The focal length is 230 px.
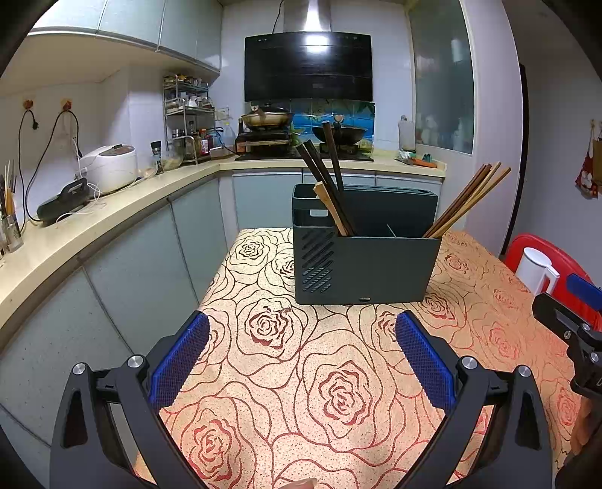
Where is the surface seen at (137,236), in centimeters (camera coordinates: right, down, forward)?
(-49.3, -4.0, 57.7)

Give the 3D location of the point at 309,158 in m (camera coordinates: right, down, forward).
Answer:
(0.009, -0.091, 0.218)

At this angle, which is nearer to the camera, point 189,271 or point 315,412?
point 315,412

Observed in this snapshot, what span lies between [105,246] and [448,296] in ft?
2.547

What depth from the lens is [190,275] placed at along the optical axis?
91.1 centimetres

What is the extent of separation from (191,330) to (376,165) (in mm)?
1140

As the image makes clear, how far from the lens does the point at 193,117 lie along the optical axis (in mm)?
1215

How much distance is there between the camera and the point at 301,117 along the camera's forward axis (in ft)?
4.744

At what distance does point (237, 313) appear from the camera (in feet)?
1.074

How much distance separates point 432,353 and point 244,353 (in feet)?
0.793

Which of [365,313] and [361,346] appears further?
[365,313]

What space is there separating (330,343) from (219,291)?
8.09 inches

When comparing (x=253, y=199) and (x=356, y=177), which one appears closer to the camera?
(x=356, y=177)

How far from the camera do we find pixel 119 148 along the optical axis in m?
0.708

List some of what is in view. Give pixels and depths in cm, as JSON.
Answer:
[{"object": "dark chopsticks", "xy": [320, 178], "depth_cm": 23.3}, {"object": "table", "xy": [489, 271], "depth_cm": 39.4}, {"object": "dark holder", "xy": [369, 263], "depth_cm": 30.4}, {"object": "light chopsticks", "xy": [467, 201], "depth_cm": 25.4}]

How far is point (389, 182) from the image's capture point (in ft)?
3.542

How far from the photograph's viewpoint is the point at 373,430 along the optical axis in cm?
16.9

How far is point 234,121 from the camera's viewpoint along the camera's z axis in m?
1.463
